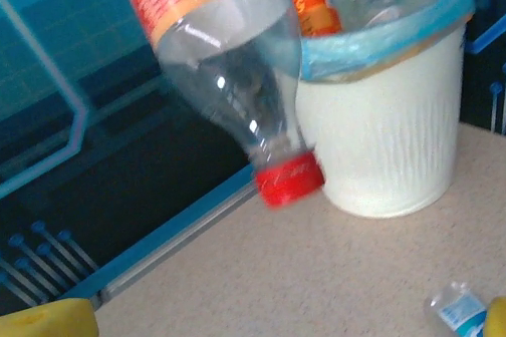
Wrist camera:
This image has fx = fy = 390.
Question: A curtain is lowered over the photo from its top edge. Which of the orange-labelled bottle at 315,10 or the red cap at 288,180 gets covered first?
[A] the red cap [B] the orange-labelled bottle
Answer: [B] the orange-labelled bottle

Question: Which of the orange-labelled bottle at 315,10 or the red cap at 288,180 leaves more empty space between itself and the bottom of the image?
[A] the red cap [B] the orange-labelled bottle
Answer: [B] the orange-labelled bottle

